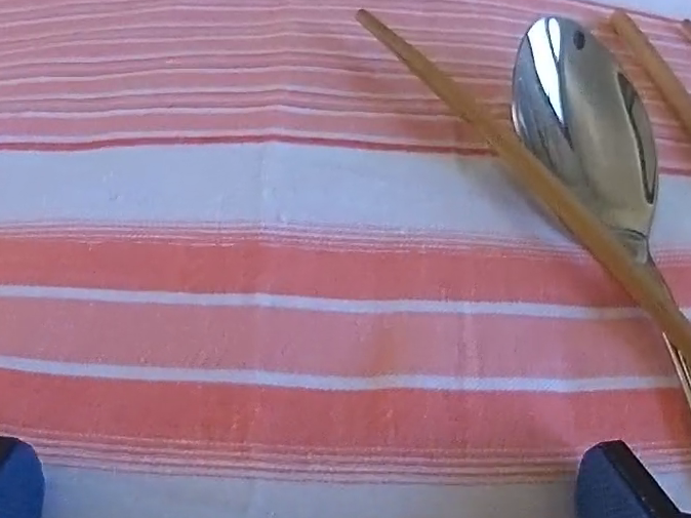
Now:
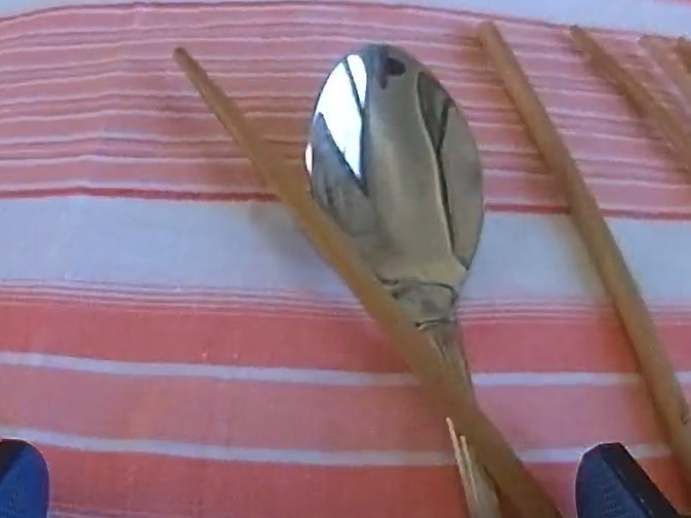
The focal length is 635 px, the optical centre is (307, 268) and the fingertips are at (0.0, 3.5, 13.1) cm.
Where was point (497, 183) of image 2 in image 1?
[660, 149]
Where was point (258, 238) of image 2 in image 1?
[468, 186]
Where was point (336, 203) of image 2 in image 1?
[548, 157]
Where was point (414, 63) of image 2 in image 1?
[591, 38]
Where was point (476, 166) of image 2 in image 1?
[649, 132]
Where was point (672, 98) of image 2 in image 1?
out of view
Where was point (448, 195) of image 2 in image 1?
[643, 153]
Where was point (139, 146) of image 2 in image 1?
[328, 99]
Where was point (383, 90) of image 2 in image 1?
[574, 61]
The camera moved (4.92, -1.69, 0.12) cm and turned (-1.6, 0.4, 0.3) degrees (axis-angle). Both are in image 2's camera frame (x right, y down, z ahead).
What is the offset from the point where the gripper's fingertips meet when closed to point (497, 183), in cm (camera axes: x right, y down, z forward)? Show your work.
In image 1: (660, 149)
Lens distortion: too large to triangulate
Depth ≈ 15.5 cm
Right of the camera ≈ 4.8 cm
Down from the camera ≈ -2.2 cm
Offset = (right, down, depth) - fingertips = (4.8, -2.2, 15.5) - (0.0, 3.5, 13.1) = (4.8, -5.7, 2.4) cm
Between the fingers? no
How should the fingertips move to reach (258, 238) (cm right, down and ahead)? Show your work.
In image 1: (468, 186)
Lens distortion: small
Corrected for the turn = (468, 186) rotated by (1.6, -0.4, -0.3) degrees = (463, 167)
Disparity in x = 463 - 258 = 205 px
Pixels from centre = 463 - 307 = 156 px
Depth = (focal length * move right - pixels from centre * move ahead) / disparity = (635 * 4.92 - 156 * 0.12) / 205 = (3124.2 - 18.72) / 205 = 3105.48 / 205 = 15.1 cm
Right of the camera = (x - centre x) * depth / focal length = (258 - 307) * 15.1 / 635 = -1.2 cm
Down from the camera = (y - centre y) * depth / focal length = (238 - 268) * 15.1 / 635 = -0.7 cm
Offset = (right, down, depth) - fingertips = (-1.2, -0.7, 15.1) - (0.0, 3.5, 13.1) = (-1.2, -4.2, 2.0) cm
Between the fingers? no
